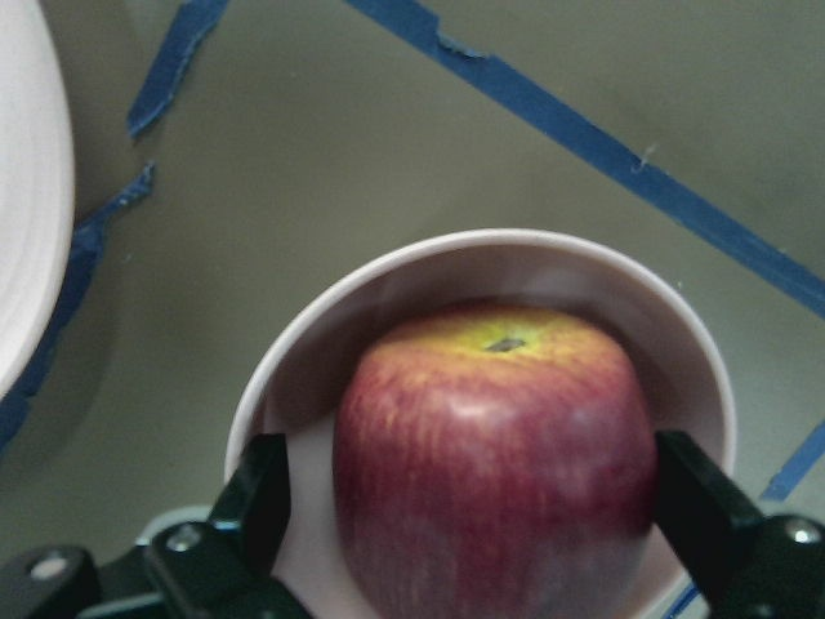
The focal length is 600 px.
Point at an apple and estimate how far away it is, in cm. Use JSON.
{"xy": [494, 448], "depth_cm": 12.1}
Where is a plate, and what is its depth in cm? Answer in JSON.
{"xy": [35, 132], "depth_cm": 13.7}
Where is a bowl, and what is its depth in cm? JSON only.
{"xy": [539, 267], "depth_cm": 16.8}
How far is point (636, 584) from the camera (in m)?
0.159
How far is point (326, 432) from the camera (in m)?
0.173
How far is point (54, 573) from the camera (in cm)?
9.1
